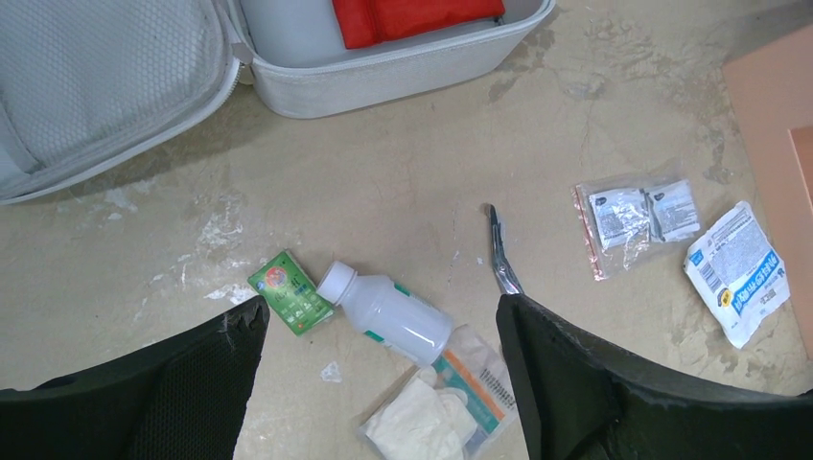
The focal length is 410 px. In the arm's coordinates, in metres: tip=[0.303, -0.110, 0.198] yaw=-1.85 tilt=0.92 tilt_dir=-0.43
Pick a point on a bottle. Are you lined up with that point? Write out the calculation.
Bottle: at (387, 313)
Where the gripper would land if lowered straight down: (358, 284)
Offset right in the picture ≈ 0.020 m
Offset up in the picture ≈ -0.020 m
Picture right, in the arm's axes = (cos(yaw), sin(yaw)) = (cos(-1.85), sin(-1.85)) = (-0.276, -0.961)
Picture up, in the arm's axes = (-sin(yaw), cos(yaw)) = (0.961, -0.276)
Move = offset right × picture right + offset up × picture up = 0.020 × (-0.276, -0.961) + (-0.020) × (0.961, -0.276) = (-0.025, -0.014) m
New position = tip + move = (0.303, -0.110) + (-0.025, -0.014) = (0.278, -0.124) m
Length of the move = √((-0.025)² + (-0.014)²) = 0.029 m
Lined up (within 0.02 m)? 0.029 ≥ 0.02, so no
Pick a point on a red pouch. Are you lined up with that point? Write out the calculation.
Red pouch: at (377, 21)
Where the gripper would land if lowered straight down: (358, 284)
Offset right in the picture ≈ 0.010 m
Offset up in the picture ≈ 0.200 m
Picture right, in the arm's axes = (cos(yaw), sin(yaw)) = (cos(-1.85), sin(-1.85)) = (-0.276, -0.961)
Picture up, in the arm's axes = (-sin(yaw), cos(yaw)) = (0.961, -0.276)
Move = offset right × picture right + offset up × picture up = 0.010 × (-0.276, -0.961) + 0.200 × (0.961, -0.276) = (0.189, -0.065) m
New position = tip + move = (0.303, -0.110) + (0.189, -0.065) = (0.492, -0.175) m
Length of the move = √(0.189² + (-0.065)²) = 0.200 m
Lined up (within 0.02 m)? 0.200 ≥ 0.02, so no
